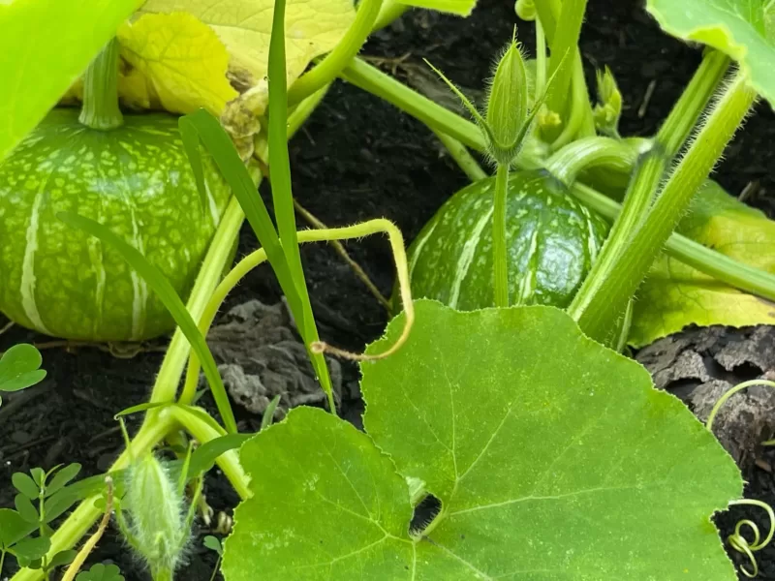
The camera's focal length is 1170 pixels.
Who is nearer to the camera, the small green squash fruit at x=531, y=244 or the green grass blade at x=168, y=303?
The green grass blade is nearer the lens.
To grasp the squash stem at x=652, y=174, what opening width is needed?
My estimate is 1.5 centimeters.
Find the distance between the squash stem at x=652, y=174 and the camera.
Its depth is about 67.2 centimeters.
